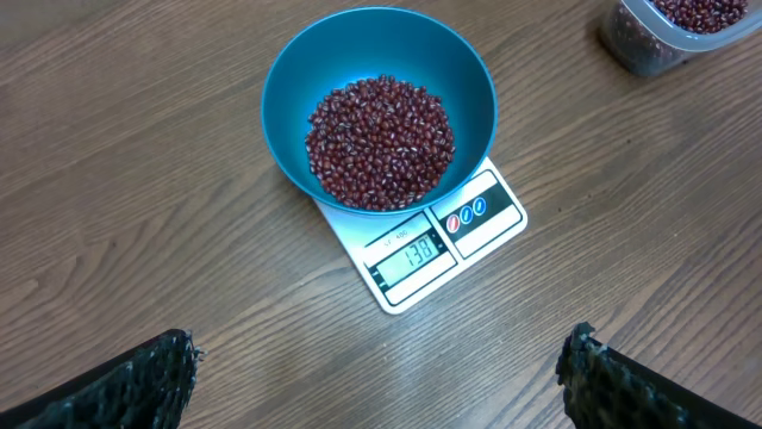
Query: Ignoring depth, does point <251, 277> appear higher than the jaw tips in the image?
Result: Yes.
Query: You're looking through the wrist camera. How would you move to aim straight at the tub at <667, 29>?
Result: 10 inches to the right / 3 inches up.
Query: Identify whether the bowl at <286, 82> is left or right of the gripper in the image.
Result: Left.
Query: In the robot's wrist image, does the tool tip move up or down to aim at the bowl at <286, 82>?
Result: Up.
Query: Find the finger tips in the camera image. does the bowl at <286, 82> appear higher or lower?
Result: Higher.
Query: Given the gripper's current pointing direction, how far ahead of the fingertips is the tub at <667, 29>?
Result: 12 inches.
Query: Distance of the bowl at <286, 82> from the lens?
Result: 12 inches.
